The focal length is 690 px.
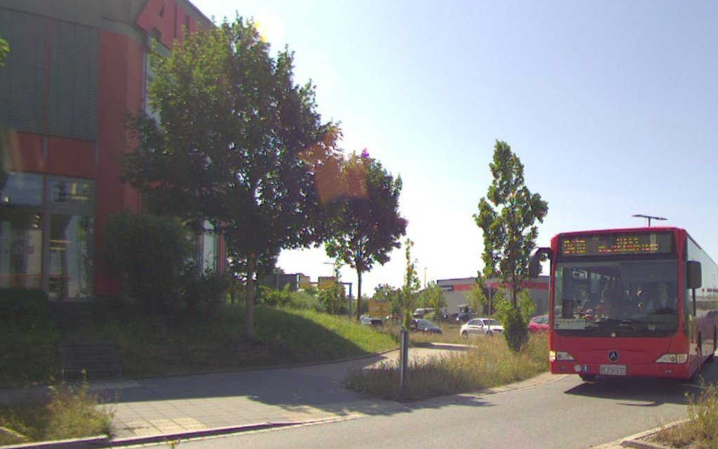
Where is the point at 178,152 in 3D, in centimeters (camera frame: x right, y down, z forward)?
(-402, -152, 1653)

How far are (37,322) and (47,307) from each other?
2332mm

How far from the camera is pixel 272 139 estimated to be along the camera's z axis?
17.5 metres

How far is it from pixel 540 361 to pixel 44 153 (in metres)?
15.8

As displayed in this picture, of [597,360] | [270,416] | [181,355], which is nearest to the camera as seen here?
[270,416]

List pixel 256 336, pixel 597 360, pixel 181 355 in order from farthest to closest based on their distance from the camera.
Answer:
pixel 256 336 → pixel 181 355 → pixel 597 360

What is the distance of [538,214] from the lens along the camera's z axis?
19.5 metres

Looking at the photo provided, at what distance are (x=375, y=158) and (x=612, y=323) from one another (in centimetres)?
2071

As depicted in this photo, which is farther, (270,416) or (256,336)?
(256,336)

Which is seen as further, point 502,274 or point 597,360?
point 502,274

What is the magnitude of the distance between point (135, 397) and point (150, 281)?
30.0ft

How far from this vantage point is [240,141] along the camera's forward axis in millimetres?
16340

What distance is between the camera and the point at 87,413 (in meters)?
9.07

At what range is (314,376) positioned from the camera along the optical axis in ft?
45.4

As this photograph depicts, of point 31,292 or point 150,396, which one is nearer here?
point 150,396

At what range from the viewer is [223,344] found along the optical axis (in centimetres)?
1741

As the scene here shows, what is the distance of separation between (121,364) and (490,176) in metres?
10.8

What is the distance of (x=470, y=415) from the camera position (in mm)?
9274

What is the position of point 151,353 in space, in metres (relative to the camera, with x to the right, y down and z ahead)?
(-4.57, 2.79, 15.87)

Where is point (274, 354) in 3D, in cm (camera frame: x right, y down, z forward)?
(-208, 313, 1736)

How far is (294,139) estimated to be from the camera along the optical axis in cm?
1749

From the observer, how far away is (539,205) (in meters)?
19.4

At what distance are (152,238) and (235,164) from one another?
4930 millimetres
